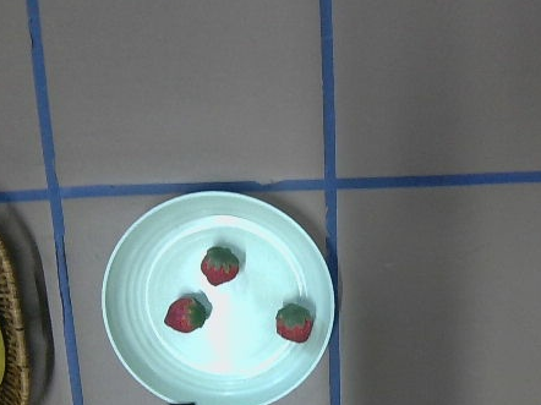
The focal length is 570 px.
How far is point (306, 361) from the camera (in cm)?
50.9
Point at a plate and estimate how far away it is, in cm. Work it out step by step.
Pixel: (148, 343)
Edges: (107, 268), (329, 336)
Apparent span = √((329 − 107)² + (336 − 268)²) = 232 px
Real span ≈ 19.9 cm
Distance from the camera = focal length × real span / apparent span = 570 × 19.9 / 232 = 48.9 cm
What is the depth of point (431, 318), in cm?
51.8
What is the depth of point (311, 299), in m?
0.502
